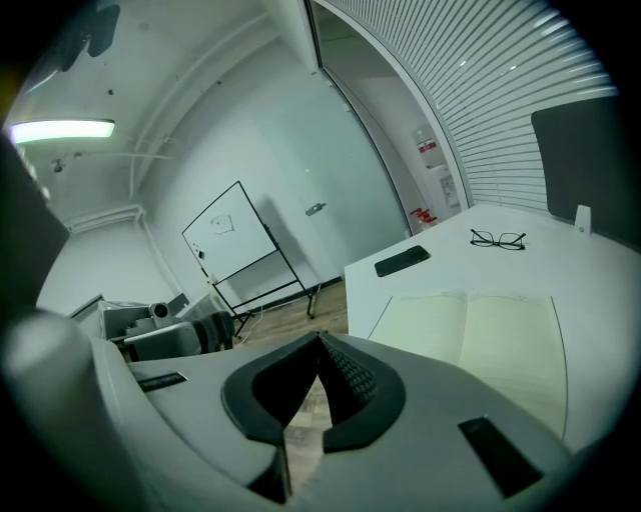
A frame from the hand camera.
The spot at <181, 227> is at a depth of 1.94 m.
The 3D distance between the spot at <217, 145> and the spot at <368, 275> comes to 2.40 m.
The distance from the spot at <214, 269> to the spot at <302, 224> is 1.33 m.
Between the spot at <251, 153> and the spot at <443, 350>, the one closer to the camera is the spot at <443, 350>.
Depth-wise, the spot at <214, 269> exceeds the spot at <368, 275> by 1.36 m.
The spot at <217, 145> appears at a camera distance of 1.51 m.
